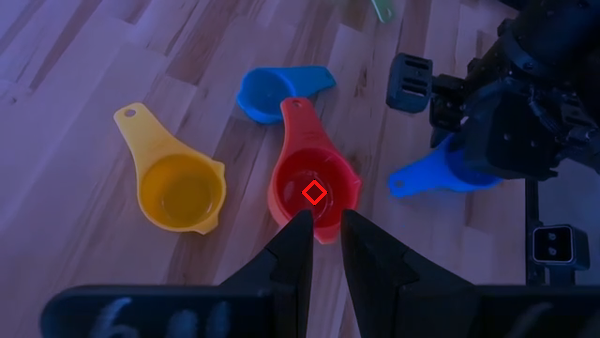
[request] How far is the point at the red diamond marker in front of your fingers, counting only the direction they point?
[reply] 19.2 cm
